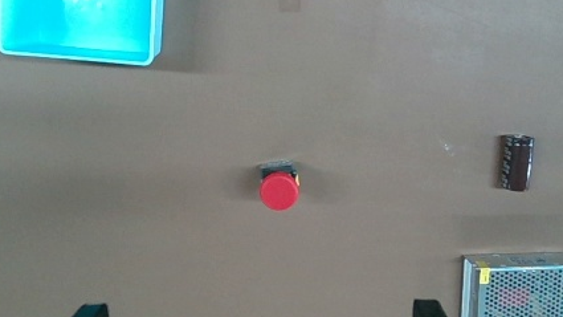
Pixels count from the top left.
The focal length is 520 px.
direction to move the red button to reach the light-blue bin at (x=76, y=0), left or right: left
In this shot, the vertical image direction of the light-blue bin at (x=76, y=0) with respect to the red button is up.
